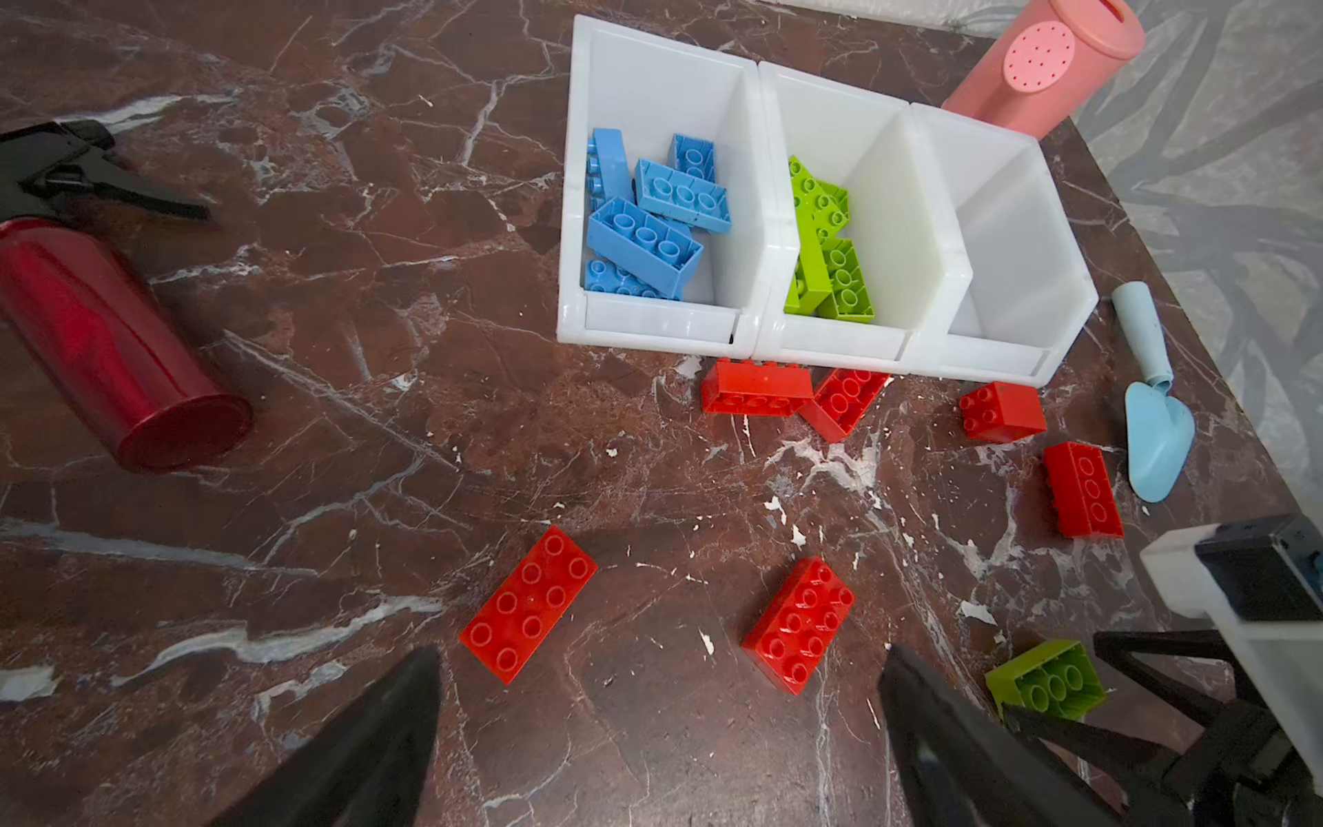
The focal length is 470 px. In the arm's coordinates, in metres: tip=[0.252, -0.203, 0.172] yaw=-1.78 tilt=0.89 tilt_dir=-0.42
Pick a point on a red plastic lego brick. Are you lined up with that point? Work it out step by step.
Red plastic lego brick: at (512, 624)
Where the gripper would land if lowered straight down: (572, 644)
Offset right in the image ≈ -0.031 m
Offset up in the image ≈ 0.009 m
Image right, in the arm's axes = (cos(yaw), sin(yaw)) = (cos(-1.78), sin(-1.78)) = (-0.208, -0.978)
Image up, in the arm's axes = (-sin(yaw), cos(yaw)) = (0.978, -0.208)
Move = offset right × image right + offset up × image up = -0.031 × (-0.208, -0.978) + 0.009 × (0.978, -0.208) = (0.015, 0.028) m
New position = tip + move = (0.252, -0.203) + (0.015, 0.028) = (0.267, -0.175) m
Distance to move = √(0.015² + 0.028²) = 0.032 m
Lined up (within 0.02 m)? 0.032 ≥ 0.02, so no
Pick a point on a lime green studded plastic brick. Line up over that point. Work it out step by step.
Lime green studded plastic brick: at (847, 305)
Where the gripper would land if lowered straight down: (572, 644)
Offset right in the image ≈ 0.178 m
Offset up in the image ≈ 0.203 m
Image right, in the arm's axes = (cos(yaw), sin(yaw)) = (cos(-1.78), sin(-1.78)) = (-0.208, -0.978)
Image up, in the arm's axes = (-sin(yaw), cos(yaw)) = (0.978, -0.208)
Move = offset right × image right + offset up × image up = 0.178 × (-0.208, -0.978) + 0.203 × (0.978, -0.208) = (0.162, -0.216) m
New position = tip + move = (0.252, -0.203) + (0.162, -0.216) = (0.414, -0.419) m
Distance to move = √(0.162² + (-0.216)²) = 0.270 m
Lined up already (within 0.02 m)? 0.270 ≥ 0.02, so no
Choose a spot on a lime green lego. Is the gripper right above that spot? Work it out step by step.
Lime green lego: at (1049, 681)
Where the gripper would land if lowered straight down: (572, 644)
Offset right in the image ≈ 0.290 m
Offset up in the image ≈ -0.023 m
Image right, in the arm's axes = (cos(yaw), sin(yaw)) = (cos(-1.78), sin(-1.78)) = (-0.208, -0.978)
Image up, in the arm's axes = (-sin(yaw), cos(yaw)) = (0.978, -0.208)
Move = offset right × image right + offset up × image up = 0.290 × (-0.208, -0.978) + (-0.023) × (0.978, -0.208) = (-0.083, -0.279) m
New position = tip + move = (0.252, -0.203) + (-0.083, -0.279) = (0.169, -0.482) m
Distance to move = √((-0.083)² + (-0.279)²) = 0.291 m
Lined up (within 0.02 m)? 0.291 ≥ 0.02, so no
